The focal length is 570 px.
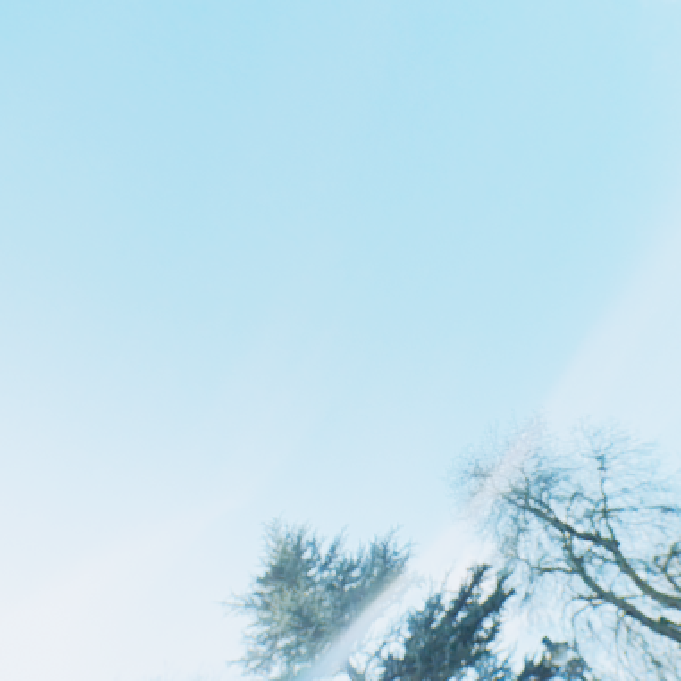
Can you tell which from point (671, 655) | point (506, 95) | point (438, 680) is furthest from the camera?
point (506, 95)

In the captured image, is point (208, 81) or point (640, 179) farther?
point (208, 81)

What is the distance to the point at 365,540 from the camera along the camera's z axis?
66.3 metres

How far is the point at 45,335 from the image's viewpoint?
68116mm

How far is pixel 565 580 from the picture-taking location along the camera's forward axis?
58.4m

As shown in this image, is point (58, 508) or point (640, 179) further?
point (58, 508)

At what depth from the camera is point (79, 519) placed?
2580 inches

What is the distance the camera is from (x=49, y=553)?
2507 inches

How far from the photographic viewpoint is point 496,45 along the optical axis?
62251mm

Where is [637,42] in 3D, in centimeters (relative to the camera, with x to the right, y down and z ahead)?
(2922, -2858, 5708)

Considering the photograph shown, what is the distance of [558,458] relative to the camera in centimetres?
6220

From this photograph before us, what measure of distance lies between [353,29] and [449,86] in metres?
11.5

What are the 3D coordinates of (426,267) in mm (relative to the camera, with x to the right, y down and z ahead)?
(10655, -8279, 69199)

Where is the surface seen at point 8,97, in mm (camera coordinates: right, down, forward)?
(-32241, -23268, 65033)

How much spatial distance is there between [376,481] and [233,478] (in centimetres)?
1719

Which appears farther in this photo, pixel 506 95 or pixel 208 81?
pixel 208 81

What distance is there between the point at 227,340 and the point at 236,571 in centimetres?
2741

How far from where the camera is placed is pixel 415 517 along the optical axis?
66128mm

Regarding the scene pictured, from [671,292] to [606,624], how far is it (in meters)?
36.2

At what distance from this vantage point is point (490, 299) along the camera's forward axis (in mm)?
66821

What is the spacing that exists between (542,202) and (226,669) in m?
62.8

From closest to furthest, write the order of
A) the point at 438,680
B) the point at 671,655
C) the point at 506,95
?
the point at 671,655 < the point at 438,680 < the point at 506,95

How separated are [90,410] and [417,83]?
51218 mm
